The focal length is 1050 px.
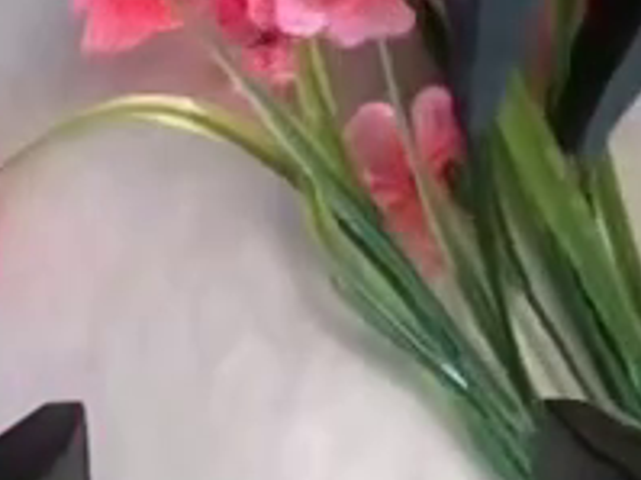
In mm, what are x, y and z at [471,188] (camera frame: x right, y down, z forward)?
(32, -11, 235)

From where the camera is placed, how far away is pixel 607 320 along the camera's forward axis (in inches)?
9.08

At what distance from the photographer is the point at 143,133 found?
0.748 ft

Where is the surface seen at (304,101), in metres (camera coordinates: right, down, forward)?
(-0.004, -0.030, 0.230)

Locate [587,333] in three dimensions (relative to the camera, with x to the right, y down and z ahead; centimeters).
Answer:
(5.7, 2.0, 23.1)

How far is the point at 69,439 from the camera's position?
8.9 centimetres

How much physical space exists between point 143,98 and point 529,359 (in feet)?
0.33

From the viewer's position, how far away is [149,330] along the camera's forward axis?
0.21 metres

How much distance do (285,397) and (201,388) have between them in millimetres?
17

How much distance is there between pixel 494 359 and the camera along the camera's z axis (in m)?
0.23

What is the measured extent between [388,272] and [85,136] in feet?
0.24

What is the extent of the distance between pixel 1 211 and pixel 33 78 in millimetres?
32

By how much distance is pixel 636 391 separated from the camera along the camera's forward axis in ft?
0.75

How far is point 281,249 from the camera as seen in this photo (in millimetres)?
226

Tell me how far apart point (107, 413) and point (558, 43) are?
0.427 ft

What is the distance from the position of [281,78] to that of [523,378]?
8.2cm

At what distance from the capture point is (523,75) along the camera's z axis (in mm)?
240

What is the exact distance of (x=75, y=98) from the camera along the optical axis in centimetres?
22.8
